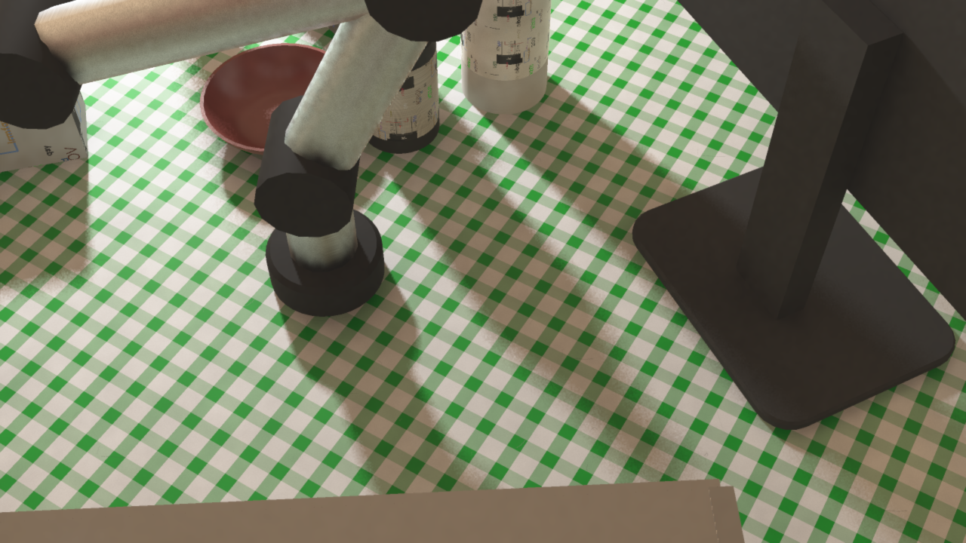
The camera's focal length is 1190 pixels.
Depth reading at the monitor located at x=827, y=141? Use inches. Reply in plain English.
29.5 inches.
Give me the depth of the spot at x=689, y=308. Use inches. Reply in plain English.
Looks like 35.4 inches.
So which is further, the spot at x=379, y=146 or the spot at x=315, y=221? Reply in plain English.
Probably the spot at x=379, y=146.
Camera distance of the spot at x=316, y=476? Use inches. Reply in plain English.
It's about 32.4 inches away.
